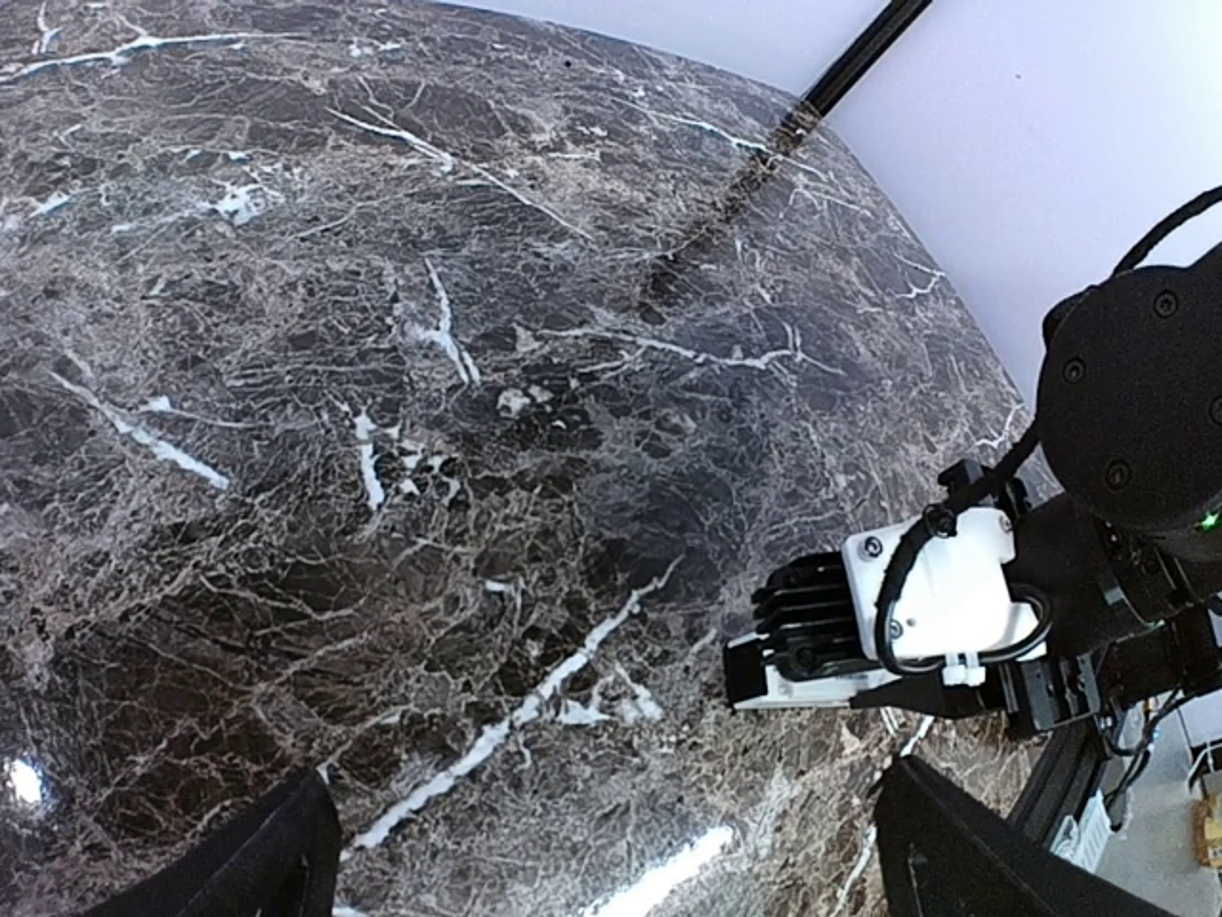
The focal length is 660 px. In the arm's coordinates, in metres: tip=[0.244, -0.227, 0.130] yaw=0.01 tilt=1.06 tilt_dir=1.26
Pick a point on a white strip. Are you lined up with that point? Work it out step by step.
White strip: pixel (493, 734)
Going straight down, the gripper lands at: (418, 812)
Offset right in the image ≈ 0.024 m
Offset up in the image ≈ 0.030 m
Image right, in the arm's axes = (cos(yaw), sin(yaw)) = (cos(0.01), sin(0.01)) = (1.000, 0.010)
Image up, in the arm's axes = (-sin(yaw), cos(yaw)) = (-0.010, 1.000)
Move = offset right × image right + offset up × image up = 0.024 × (1.000, 0.010) + 0.030 × (-0.010, 1.000) = (0.024, 0.030) m
Goal = tip + move = (0.244, -0.227) + (0.024, 0.030) = (0.268, -0.197) m
Length of the move = √(0.024² + 0.030²) = 0.038 m
Lined up (within 0.02 m)? 0.038 ≥ 0.02, so no
